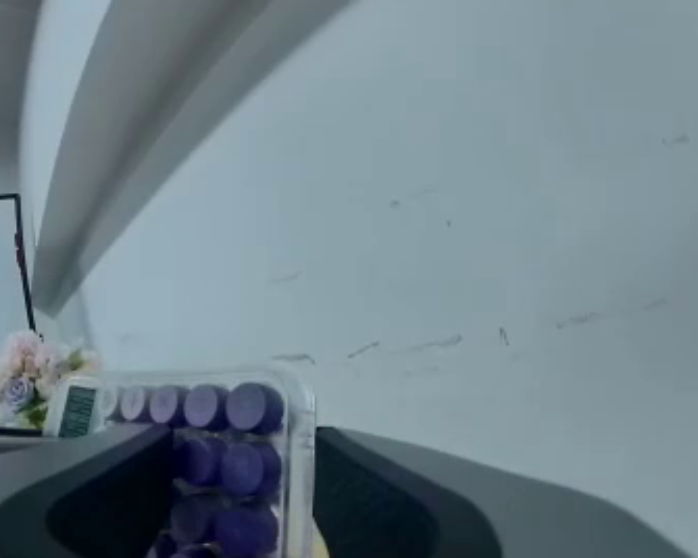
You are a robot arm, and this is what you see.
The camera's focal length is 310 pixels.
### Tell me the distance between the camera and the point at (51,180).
482 mm

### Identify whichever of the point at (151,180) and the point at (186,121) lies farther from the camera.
The point at (151,180)

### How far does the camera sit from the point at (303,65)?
305 mm

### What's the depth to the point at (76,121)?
380 mm

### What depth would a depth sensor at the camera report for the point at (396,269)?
293 mm

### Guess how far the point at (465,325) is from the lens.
267 mm

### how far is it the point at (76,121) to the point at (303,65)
436 mm

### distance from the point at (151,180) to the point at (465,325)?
574 mm

